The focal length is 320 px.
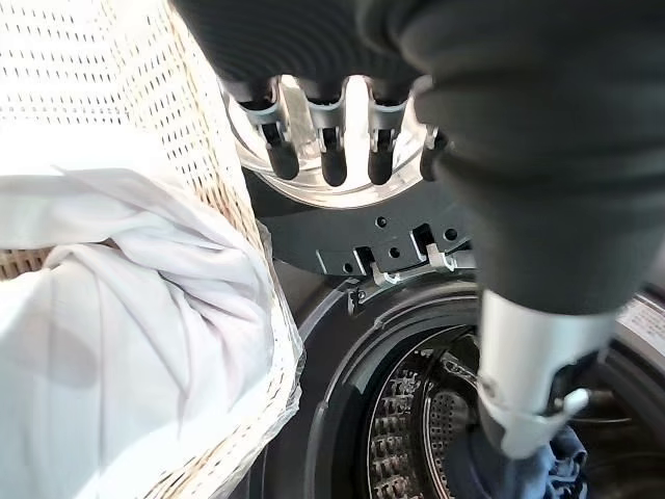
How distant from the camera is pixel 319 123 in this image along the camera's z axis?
155mm

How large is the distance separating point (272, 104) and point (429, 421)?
53.3 cm

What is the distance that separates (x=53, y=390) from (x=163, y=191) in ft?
0.396

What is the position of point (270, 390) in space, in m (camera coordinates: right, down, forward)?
(-0.053, 0.094, 0.250)

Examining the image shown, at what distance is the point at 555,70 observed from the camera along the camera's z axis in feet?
0.158

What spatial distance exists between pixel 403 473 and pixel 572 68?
590mm

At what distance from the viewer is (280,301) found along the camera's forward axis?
254 millimetres

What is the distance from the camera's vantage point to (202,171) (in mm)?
236

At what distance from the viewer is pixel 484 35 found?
0.050 meters

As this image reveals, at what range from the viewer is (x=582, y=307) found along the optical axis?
0.071 meters

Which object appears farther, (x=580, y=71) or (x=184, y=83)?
(x=184, y=83)

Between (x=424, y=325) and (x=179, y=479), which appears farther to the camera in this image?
(x=424, y=325)

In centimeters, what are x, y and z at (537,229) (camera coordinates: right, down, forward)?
(4.0, -0.8, 6.5)

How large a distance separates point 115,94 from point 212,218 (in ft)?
0.381

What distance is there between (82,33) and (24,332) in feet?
0.659

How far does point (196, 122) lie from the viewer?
23.0 centimetres

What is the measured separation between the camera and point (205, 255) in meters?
0.218

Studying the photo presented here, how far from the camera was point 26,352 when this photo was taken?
0.526ft

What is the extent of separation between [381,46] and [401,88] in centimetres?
5.7

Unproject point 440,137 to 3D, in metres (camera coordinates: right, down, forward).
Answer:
(0.054, -0.069, 0.175)

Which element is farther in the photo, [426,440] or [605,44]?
[426,440]

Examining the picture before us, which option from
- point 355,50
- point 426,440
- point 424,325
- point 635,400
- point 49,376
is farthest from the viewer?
point 426,440

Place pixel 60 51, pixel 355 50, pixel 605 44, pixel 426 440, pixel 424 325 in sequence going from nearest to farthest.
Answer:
pixel 605 44
pixel 355 50
pixel 60 51
pixel 424 325
pixel 426 440
